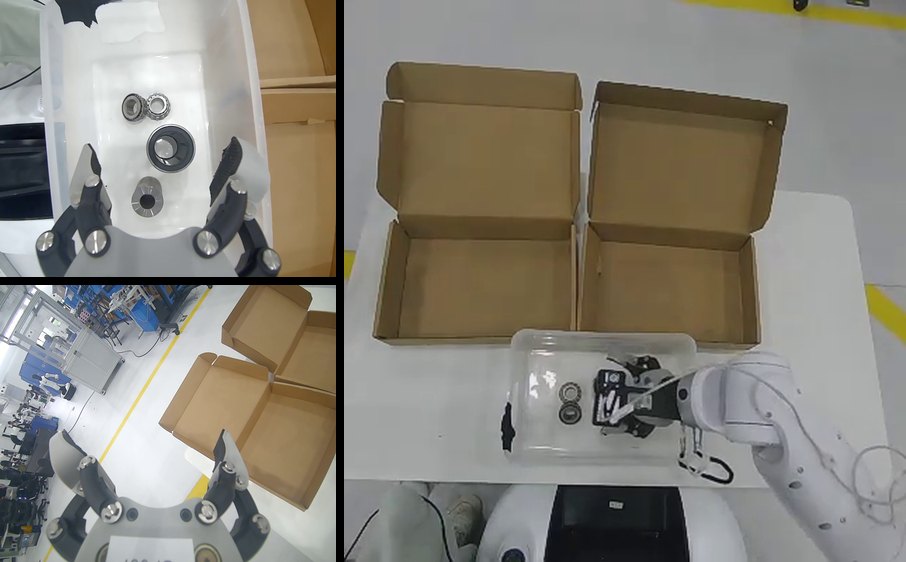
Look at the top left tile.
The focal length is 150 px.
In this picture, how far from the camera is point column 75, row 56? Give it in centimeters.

20 centimeters, roughly.

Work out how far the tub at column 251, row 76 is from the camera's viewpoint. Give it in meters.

That's 0.13 meters.

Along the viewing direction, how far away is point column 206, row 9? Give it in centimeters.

The camera is 16 centimeters from point column 206, row 9.

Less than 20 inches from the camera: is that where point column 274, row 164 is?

Yes

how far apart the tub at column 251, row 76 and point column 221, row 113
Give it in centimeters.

About 6 centimeters.

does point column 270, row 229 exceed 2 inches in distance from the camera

Yes

